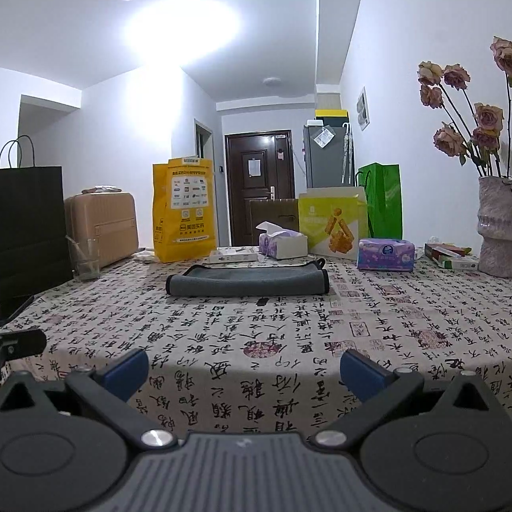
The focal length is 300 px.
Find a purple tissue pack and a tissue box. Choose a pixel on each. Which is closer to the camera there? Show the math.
Purple tissue pack: at (376, 254), depth: about 61.3 cm
Tissue box: at (279, 243), depth: about 78.3 cm
Comparison: 61.3 < 78.3
Closer to the camera: purple tissue pack
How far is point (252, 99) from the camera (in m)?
4.260
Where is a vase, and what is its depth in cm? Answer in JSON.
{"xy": [493, 187], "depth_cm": 47.2}
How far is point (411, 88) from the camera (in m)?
1.077
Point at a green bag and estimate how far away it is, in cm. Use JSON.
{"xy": [380, 180], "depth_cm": 72.5}
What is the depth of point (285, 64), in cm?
296.5
